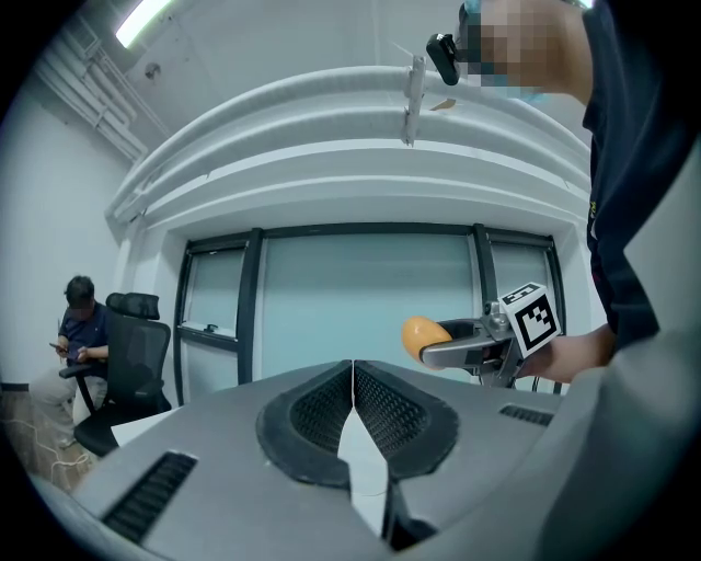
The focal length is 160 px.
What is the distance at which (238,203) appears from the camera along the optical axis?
0.96 meters

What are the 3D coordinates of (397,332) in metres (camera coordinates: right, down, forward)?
(0.297, 0.346, 1.028)

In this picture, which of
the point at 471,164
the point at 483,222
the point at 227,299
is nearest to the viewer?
the point at 471,164

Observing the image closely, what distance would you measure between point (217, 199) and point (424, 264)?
1.65 m

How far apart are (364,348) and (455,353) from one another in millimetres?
923

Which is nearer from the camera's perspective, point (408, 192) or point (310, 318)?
point (408, 192)

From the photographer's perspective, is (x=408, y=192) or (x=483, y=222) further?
(x=483, y=222)

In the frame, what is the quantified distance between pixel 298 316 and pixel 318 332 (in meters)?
0.18

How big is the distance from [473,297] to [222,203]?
1945 millimetres

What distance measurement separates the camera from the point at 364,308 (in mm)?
1082

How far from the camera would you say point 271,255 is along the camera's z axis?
1236 millimetres

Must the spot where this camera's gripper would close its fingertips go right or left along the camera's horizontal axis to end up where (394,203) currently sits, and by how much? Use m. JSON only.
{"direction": "right", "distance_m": 0.245}

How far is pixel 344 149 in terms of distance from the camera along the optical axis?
786mm

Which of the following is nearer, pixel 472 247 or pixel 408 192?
pixel 408 192

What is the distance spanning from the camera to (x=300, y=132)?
0.64 meters

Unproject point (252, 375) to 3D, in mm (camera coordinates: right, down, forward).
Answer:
(-746, 723, 1035)

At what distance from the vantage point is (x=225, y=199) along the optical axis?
99.6cm

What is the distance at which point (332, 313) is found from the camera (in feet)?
3.60

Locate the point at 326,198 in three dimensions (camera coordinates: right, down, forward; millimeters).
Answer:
(-139, -457, 875)

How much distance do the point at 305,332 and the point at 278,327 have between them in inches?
8.26

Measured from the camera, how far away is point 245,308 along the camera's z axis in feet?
3.50

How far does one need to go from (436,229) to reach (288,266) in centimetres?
112.5

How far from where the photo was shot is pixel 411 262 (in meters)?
1.11

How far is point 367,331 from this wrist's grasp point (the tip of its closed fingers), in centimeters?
98.8

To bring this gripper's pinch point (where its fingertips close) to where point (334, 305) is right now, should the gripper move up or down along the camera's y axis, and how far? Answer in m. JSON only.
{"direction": "down", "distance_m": 0.121}

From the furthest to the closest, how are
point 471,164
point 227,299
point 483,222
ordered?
point 227,299
point 483,222
point 471,164

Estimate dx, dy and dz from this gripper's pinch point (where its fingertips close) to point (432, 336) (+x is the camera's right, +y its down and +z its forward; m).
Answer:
(0.109, 0.030, 0.109)
